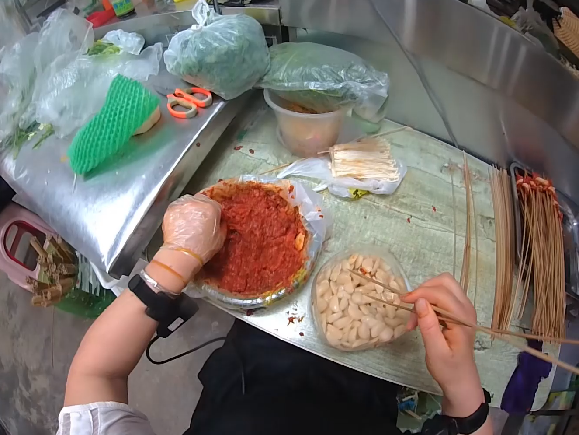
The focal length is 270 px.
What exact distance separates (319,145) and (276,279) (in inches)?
10.43

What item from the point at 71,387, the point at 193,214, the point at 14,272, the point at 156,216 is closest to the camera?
the point at 71,387

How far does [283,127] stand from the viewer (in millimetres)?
509

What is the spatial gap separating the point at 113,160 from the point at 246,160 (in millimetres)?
271

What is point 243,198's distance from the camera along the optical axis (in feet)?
1.492

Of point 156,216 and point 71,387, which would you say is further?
point 156,216

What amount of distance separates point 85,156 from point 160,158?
150 millimetres

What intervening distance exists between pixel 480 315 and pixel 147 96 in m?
0.723

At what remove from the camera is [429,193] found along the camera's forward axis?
1.681 ft

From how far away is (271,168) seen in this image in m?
0.540

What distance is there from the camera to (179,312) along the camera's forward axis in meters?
0.327

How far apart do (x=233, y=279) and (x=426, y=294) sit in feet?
0.934

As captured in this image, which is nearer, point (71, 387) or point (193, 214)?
point (71, 387)

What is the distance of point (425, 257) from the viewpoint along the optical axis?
44.9cm

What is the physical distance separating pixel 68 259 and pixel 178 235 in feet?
2.578

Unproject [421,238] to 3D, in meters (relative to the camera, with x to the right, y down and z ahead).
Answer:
(0.252, 0.038, 0.466)

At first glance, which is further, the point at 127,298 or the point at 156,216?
the point at 156,216

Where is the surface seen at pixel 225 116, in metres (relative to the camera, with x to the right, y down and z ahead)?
(-0.124, -0.205, 0.507)

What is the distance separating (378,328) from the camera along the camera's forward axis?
341mm

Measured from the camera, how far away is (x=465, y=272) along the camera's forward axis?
1.421ft

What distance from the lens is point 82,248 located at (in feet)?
1.108

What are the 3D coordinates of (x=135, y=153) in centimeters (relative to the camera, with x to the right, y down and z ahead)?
(-27.3, -11.7, 41.7)

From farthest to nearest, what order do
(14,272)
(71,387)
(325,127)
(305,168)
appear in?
(14,272)
(305,168)
(325,127)
(71,387)
